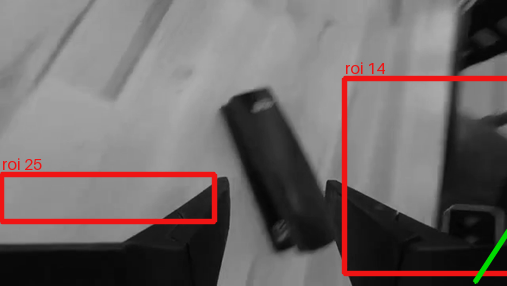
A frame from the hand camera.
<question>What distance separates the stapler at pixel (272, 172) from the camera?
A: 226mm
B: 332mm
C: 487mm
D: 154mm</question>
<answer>D</answer>
